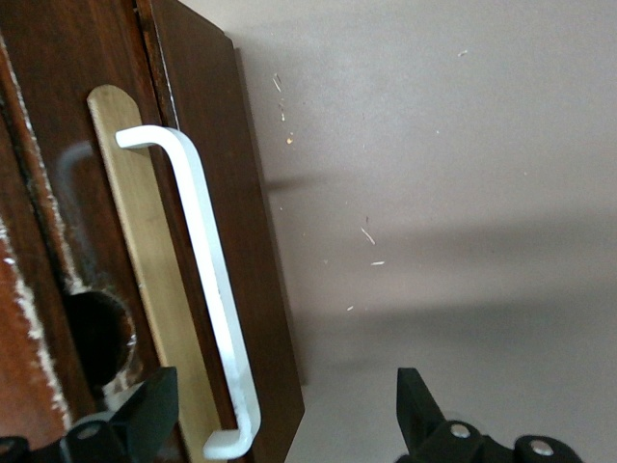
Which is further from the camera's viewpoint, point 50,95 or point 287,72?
point 287,72

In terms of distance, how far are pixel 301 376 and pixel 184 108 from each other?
0.26 meters

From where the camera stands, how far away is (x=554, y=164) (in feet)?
0.86

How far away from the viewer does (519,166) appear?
0.879ft

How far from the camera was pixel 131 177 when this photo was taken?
17.1 centimetres

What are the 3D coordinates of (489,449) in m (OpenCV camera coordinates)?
(0.048, 0.058, 0.101)

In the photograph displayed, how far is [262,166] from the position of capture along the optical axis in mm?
315

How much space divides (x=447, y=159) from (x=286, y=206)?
13.3 centimetres

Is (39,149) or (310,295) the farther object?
(310,295)

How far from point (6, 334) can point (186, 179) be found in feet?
0.28

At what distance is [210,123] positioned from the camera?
0.782 feet

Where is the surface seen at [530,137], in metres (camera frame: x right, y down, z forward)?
(0.155, -0.069, 0.262)

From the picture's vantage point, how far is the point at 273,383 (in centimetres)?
28.2

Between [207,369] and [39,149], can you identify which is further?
[207,369]

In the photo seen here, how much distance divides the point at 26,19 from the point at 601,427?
0.43 meters

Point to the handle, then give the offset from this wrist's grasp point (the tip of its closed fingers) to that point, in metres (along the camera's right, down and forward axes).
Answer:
(207,280), offset (-0.037, -0.042, 0.006)

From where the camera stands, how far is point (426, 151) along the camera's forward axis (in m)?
0.28

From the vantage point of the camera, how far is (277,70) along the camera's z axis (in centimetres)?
29.5
